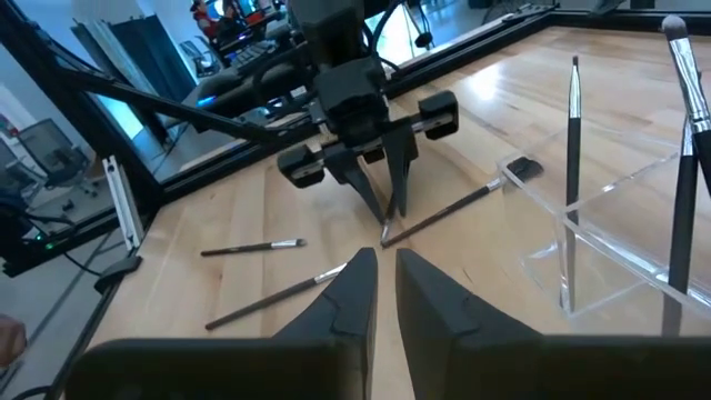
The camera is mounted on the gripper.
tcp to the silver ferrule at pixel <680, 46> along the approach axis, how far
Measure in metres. 0.068 metres along the approach axis.
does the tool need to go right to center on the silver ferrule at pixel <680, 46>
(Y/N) Y
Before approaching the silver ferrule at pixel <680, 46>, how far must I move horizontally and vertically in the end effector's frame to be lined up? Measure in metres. The gripper should go 0.127 metres to the right and 0.064 metres up.
